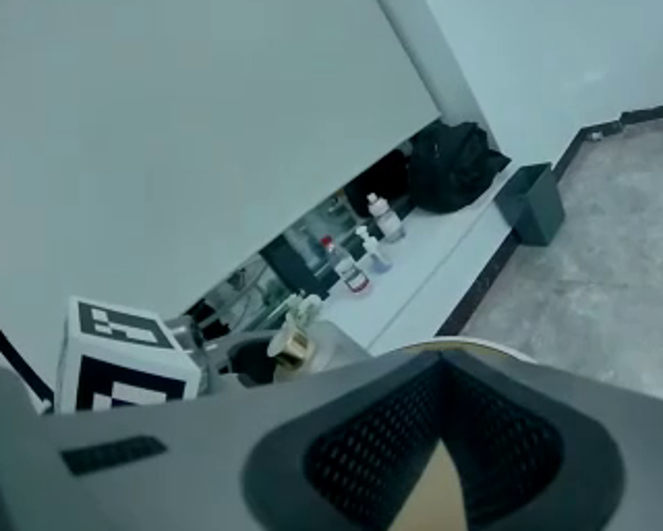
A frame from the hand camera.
What is the depth value of the spot at pixel (525,86)? Tell me briefly.
About 1.192 m.
Find the real distance, not the image one, between the spot at pixel (566,218) and the spot at pixel (330,75). Tell me briefly.
My estimate is 1.230 m.
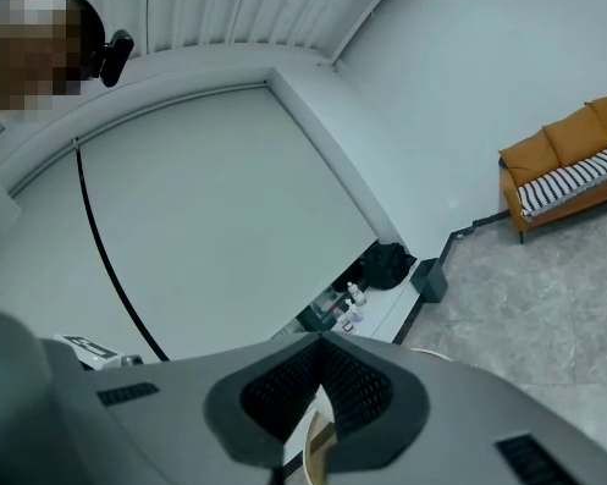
What is the depth value of the spot at pixel (465,292)? Tell me briefly.
About 1.116 m.
Find the real distance, not the image one, between the spot at pixel (468,308) and the spot at pixel (192,126). Tell me briefly.
My estimate is 2.443 m.
